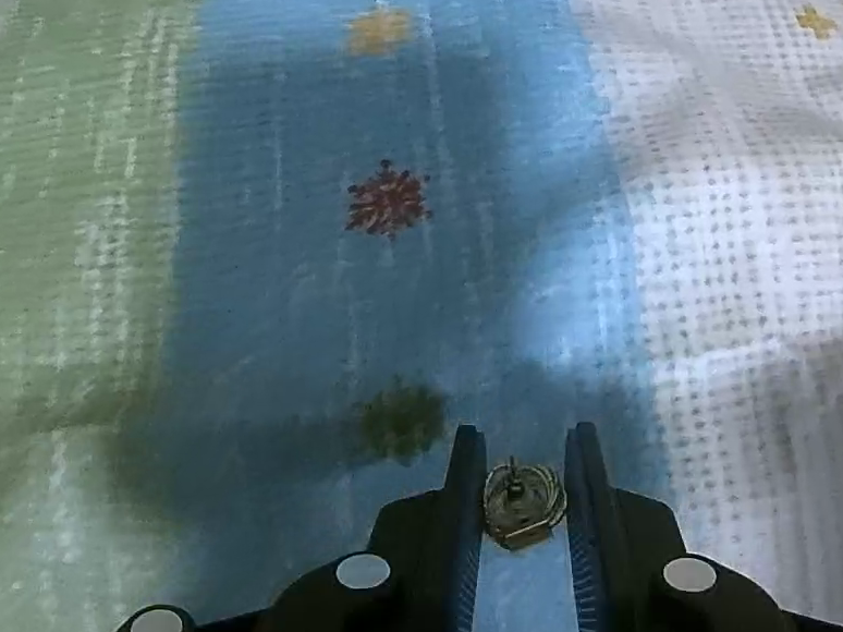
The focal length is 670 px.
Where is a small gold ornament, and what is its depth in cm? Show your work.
Position in the image: (521, 507)
Endpoints: (517, 550), (529, 464)
Apparent span = √((529 − 517)² + (550 − 464)²) = 87 px
Actual span ≈ 1.6 cm
Distance from the camera = focal length × actual span / apparent span = 670 × 1.6 / 87 = 12.3 cm
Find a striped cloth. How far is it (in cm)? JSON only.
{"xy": [77, 178], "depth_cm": 16.1}
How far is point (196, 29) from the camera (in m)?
0.181
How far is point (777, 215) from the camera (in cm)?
16.6
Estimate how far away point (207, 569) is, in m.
0.130
